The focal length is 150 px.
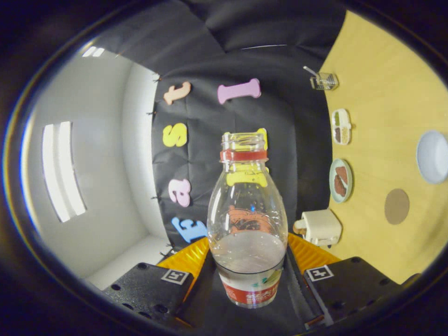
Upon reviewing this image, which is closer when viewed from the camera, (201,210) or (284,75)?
(284,75)

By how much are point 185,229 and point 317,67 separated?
1602 mm

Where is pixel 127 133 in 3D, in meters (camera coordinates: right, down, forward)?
(-1.064, -0.421, 1.384)

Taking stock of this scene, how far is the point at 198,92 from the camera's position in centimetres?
94.4

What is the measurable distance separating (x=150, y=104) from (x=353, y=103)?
1.489 m

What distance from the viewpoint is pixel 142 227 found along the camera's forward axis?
1592mm

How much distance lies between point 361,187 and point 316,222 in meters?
0.228

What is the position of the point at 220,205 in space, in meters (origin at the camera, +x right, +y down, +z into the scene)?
(-0.003, 0.028, 0.099)

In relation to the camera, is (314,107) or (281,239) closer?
(281,239)

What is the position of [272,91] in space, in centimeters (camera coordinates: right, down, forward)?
(25.3, -50.1, 73.6)

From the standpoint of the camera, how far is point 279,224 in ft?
0.307

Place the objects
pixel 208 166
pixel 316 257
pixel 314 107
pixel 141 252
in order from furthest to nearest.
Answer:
pixel 141 252 → pixel 208 166 → pixel 314 107 → pixel 316 257

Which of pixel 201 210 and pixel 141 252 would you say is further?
pixel 141 252

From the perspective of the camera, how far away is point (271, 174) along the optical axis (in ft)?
2.515

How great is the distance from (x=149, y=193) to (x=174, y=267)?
1.444 metres

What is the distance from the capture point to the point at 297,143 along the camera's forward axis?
0.696 meters

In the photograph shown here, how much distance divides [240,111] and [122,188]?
1509 millimetres

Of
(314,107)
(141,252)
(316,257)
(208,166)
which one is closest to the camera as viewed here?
(316,257)

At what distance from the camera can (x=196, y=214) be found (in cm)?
103.2

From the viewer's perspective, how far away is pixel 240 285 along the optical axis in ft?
0.303

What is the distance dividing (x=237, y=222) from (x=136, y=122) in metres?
1.628

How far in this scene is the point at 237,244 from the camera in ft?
0.301

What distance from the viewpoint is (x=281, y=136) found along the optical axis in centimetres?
73.1
